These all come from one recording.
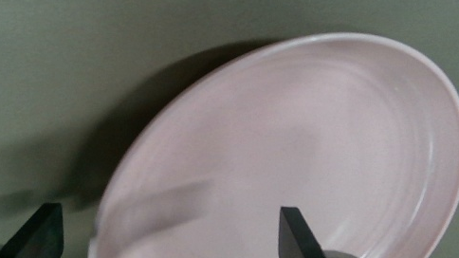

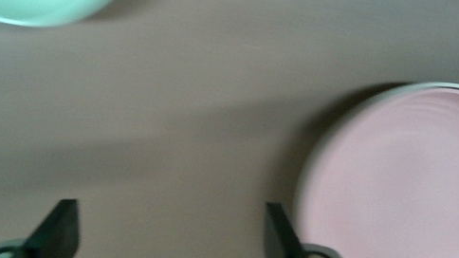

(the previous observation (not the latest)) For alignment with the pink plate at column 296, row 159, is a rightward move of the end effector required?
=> Yes
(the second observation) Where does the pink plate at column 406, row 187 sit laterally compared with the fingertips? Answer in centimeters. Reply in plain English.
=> Estimate: 17.8 centimeters right.
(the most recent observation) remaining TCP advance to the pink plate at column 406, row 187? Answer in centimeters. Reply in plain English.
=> The pink plate at column 406, row 187: 12.3 centimeters.
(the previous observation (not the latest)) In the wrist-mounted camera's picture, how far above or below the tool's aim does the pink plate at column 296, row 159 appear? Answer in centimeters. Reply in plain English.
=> Offset is 2.3 centimeters up.
